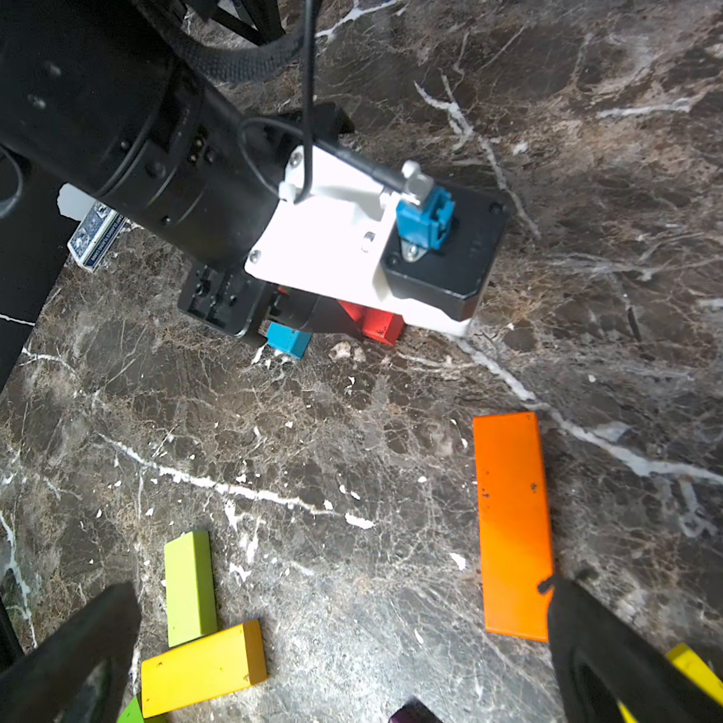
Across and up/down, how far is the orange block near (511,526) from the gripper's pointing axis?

Shift 78mm right and 51mm down.

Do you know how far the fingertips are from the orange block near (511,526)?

Distance is 118mm.

